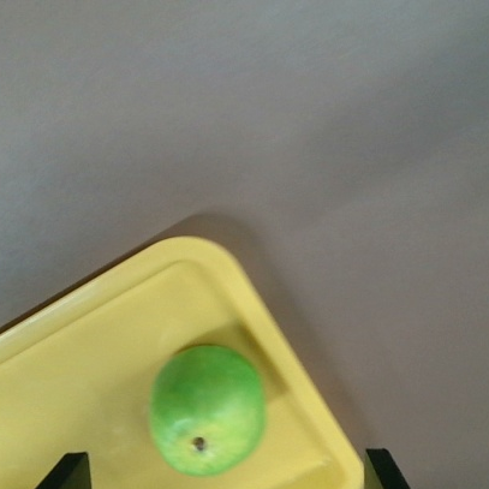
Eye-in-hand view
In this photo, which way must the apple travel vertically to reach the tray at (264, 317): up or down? Up.
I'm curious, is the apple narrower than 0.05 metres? Nope.
